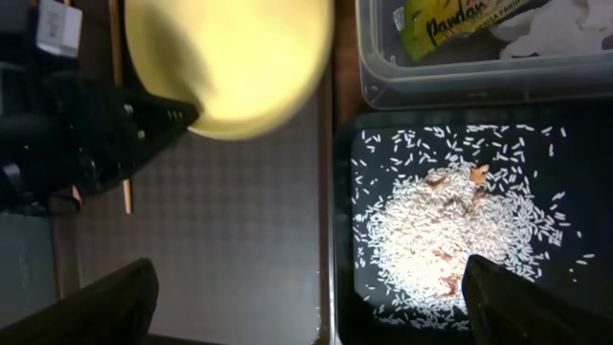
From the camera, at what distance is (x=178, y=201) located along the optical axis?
1.006 feet

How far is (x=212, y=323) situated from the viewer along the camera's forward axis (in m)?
0.308

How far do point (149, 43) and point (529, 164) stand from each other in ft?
1.106

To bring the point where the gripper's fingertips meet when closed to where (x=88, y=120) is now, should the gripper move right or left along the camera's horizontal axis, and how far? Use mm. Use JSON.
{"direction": "left", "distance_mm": 142}

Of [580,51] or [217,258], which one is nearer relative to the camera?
[580,51]

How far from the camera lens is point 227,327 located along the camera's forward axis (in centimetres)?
30.4

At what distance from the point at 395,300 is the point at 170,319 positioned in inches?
8.97

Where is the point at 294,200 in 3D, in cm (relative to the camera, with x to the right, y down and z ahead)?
(-0.8, 2.6, 27.8)

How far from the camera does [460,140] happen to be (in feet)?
0.791

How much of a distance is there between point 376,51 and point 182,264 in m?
0.269

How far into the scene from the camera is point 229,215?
11.58 inches

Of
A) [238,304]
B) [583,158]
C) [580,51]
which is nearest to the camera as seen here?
[580,51]

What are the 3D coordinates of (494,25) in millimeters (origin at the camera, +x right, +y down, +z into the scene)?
(129, -99, 208)

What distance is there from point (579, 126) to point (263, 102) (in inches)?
9.46

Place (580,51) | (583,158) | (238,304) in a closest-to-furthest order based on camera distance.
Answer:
(580,51)
(583,158)
(238,304)

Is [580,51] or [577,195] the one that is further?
[577,195]

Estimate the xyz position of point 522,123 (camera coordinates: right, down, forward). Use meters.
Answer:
(0.163, -0.036, 0.230)

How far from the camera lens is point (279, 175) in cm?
27.9

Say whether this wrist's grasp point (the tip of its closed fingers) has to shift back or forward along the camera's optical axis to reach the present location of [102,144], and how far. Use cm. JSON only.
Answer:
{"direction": "forward", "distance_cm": 11.0}

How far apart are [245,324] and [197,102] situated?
21.7 centimetres

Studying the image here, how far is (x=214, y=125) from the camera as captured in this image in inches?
11.13

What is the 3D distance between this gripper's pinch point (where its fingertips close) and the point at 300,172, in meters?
0.183

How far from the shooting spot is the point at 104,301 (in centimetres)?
7.3

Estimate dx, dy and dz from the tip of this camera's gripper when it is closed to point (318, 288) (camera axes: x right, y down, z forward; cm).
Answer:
(1.3, 7.1, 18.3)

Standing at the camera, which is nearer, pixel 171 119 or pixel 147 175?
pixel 171 119

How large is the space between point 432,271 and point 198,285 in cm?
21.9

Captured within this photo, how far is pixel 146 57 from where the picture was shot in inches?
11.31
